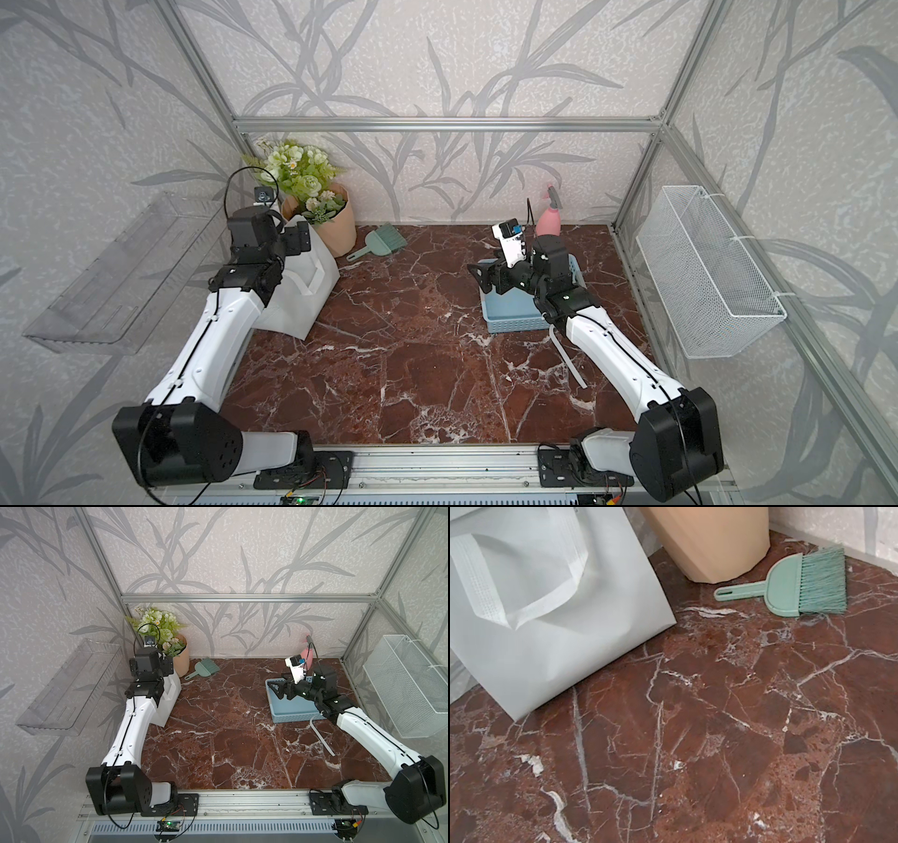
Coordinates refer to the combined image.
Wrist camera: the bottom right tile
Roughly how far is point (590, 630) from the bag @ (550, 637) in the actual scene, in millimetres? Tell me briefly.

The direct distance between point (590, 630) and the bag @ (550, 637) works out to 44 mm.

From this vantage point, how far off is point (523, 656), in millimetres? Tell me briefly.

In this image, the depth of point (523, 656) is roughly 563 mm.

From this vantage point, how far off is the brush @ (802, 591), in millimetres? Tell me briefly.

The estimated depth of the brush @ (802, 591) from the camera is 544 mm.

